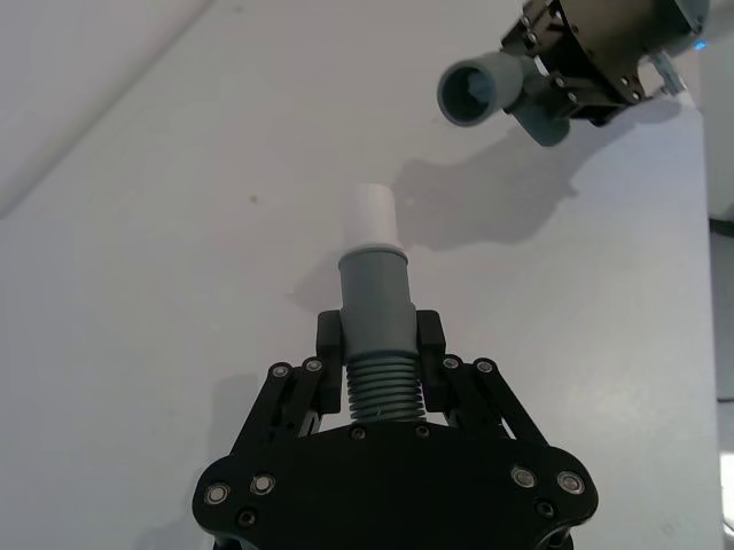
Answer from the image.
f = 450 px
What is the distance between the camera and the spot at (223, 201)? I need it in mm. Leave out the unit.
356
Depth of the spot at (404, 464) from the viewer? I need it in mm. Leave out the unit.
104
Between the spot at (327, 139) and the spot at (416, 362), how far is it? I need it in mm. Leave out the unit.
307
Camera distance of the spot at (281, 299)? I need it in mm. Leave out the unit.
309
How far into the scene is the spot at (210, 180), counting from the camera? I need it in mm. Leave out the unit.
367
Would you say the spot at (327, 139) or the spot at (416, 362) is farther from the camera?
spot at (327, 139)
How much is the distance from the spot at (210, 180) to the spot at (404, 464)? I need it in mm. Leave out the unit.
321
